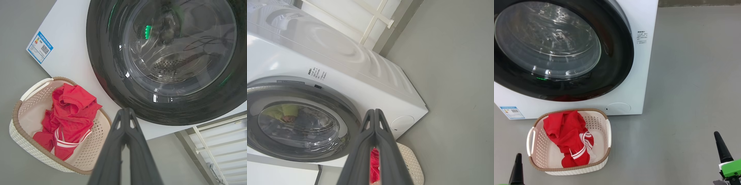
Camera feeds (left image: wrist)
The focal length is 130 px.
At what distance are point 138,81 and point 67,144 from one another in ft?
0.903

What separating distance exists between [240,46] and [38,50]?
587 millimetres

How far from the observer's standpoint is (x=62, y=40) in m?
0.387

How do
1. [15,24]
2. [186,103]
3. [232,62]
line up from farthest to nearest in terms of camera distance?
[15,24] > [186,103] > [232,62]

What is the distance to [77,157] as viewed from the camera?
0.437m

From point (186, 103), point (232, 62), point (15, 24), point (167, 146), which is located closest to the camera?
point (232, 62)

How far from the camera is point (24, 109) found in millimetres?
353

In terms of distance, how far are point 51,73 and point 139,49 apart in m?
0.342

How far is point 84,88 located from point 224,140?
4.593 feet

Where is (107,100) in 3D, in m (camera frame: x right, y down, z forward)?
(-0.061, 0.032, 0.473)

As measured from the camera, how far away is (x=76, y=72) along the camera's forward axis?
1.445 ft

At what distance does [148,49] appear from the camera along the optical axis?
0.357 metres

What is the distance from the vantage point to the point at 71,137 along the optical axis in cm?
36.8

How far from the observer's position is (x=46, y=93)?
1.299 ft

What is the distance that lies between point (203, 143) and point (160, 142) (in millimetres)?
624

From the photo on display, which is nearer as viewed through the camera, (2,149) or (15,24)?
(2,149)

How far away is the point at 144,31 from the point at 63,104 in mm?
300

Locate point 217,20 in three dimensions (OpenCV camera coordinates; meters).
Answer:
(0.211, -0.164, 0.262)

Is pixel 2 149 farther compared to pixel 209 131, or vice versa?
pixel 209 131

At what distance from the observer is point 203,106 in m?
0.348

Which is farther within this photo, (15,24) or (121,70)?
(15,24)

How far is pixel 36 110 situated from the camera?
16.49 inches

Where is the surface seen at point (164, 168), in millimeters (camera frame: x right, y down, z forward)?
(291, 544, 880)
